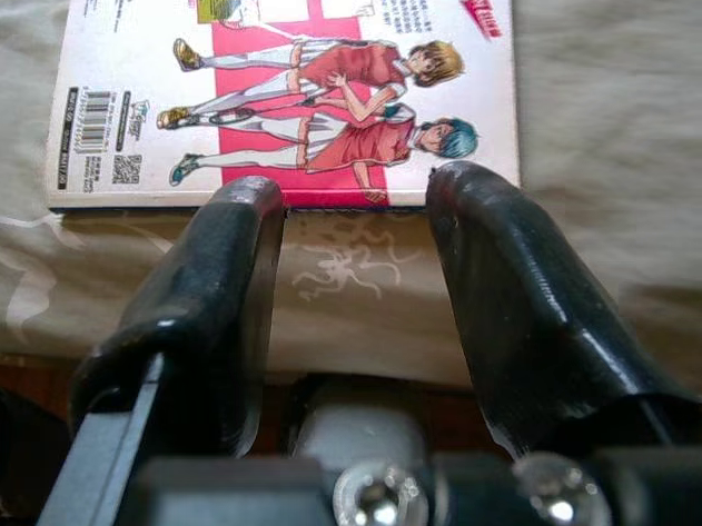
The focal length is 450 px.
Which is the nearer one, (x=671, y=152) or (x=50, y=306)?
(x=671, y=152)

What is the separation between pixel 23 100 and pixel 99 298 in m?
0.102

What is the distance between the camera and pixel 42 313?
0.710ft

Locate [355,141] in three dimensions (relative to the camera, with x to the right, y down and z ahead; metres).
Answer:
(0.001, -0.051, 0.186)

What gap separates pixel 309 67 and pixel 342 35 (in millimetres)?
20

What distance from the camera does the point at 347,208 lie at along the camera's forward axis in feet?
0.607

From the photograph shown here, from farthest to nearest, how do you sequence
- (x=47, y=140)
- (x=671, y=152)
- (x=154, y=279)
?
1. (x=47, y=140)
2. (x=671, y=152)
3. (x=154, y=279)

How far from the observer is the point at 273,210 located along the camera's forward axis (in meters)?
0.086

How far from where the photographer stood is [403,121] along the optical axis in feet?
0.608

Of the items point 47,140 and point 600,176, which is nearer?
point 600,176

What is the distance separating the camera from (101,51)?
0.678 ft

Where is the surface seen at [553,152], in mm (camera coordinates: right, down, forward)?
(79, -43, 174)

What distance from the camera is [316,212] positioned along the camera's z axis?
0.617 feet

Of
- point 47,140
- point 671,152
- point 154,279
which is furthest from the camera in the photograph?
point 47,140

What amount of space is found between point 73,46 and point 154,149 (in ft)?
0.239

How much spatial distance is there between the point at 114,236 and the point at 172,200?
33 mm

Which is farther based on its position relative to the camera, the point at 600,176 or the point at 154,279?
the point at 600,176

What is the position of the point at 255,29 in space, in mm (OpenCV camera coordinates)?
(-43, -105, 198)

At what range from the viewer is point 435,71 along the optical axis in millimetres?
187

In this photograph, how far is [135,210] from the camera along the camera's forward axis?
194mm

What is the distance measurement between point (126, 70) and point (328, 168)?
0.353 ft

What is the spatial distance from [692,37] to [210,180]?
0.201 meters

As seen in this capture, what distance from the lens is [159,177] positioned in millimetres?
191
